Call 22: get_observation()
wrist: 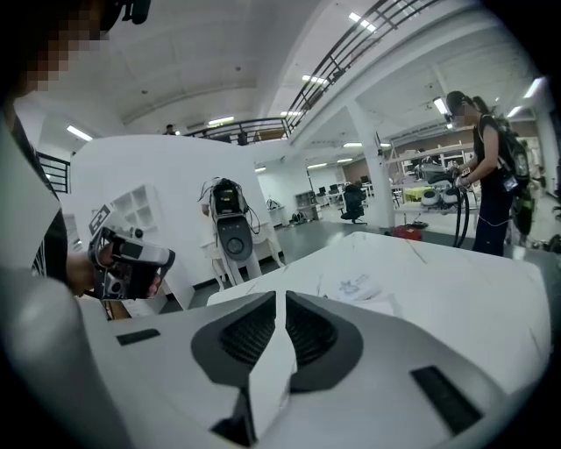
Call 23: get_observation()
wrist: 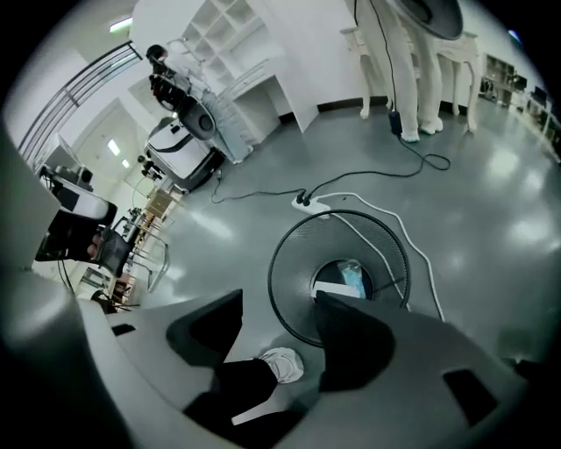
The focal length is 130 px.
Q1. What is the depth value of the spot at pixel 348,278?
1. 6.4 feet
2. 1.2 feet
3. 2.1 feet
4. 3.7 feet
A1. 2

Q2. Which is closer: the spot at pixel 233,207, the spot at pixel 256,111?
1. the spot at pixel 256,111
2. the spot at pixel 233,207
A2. 2

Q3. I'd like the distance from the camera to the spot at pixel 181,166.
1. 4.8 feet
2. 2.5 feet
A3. 1

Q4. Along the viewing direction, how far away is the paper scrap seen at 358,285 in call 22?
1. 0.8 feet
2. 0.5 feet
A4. 1

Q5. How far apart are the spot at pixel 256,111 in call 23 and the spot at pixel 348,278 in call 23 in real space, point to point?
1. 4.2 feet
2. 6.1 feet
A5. 2

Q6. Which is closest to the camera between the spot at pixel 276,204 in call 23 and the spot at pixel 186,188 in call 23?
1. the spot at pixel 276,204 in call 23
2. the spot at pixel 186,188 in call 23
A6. 1

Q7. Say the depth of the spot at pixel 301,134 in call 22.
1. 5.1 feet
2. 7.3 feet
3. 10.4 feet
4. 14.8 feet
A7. 3

